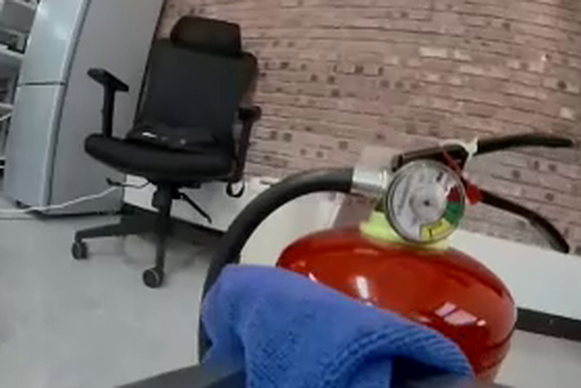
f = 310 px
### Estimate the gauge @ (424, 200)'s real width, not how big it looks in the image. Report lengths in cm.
3.4

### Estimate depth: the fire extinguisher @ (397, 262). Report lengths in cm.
12.8

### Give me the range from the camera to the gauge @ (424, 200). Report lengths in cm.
13.0

